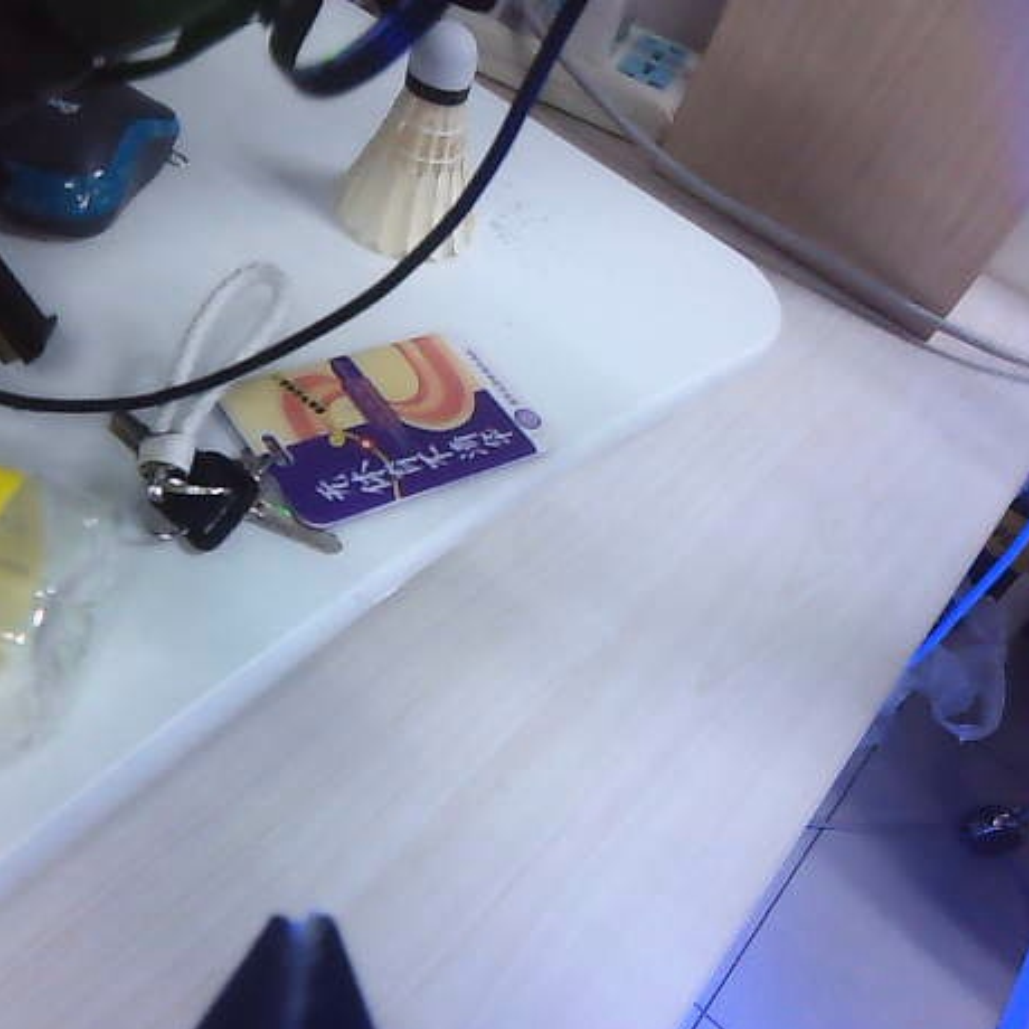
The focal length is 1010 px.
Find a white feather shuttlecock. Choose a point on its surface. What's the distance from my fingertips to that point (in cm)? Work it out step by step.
Where the fingertips would meet: at (307, 946), depth ~ 9.5 cm
White feather shuttlecock: at (410, 173), depth ~ 40.6 cm
Ahead = object depth - fingertip depth = 40.6 - 9.5 = 31.1 cm
Right of the fingertips ~ 1.1 cm
Down from the fingertips ~ -18.4 cm
Distance = sqrt(ahead**2 + right**2 + down**2) = sqrt(31.1**2 + 1.1**2 + (-18.4)**2) = 36.2 cm
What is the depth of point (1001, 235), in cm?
55.1
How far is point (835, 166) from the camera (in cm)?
58.3
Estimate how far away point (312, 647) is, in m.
0.31
